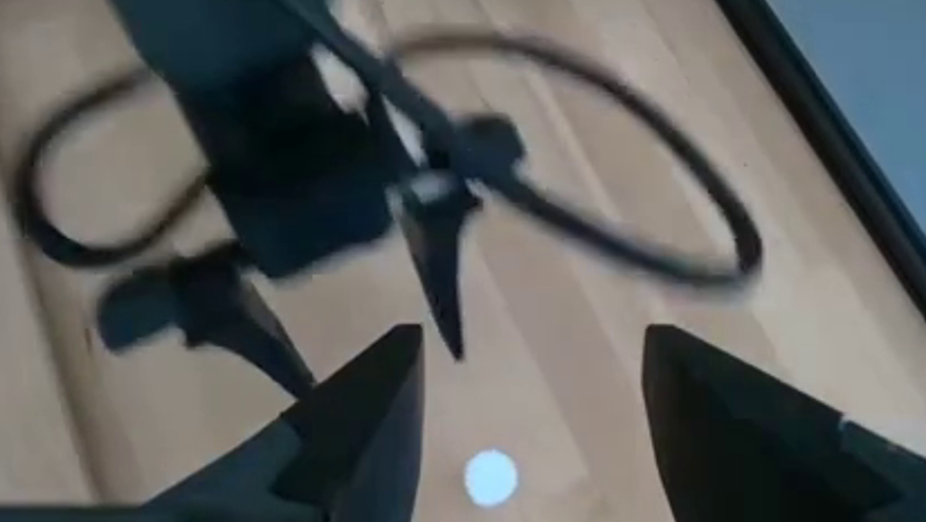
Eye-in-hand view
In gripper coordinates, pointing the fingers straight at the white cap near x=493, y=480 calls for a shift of 12 millimeters to the right and 219 millimeters down.
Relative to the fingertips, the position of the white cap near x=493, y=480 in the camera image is lower.
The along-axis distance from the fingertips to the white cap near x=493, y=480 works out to 248 millimeters.
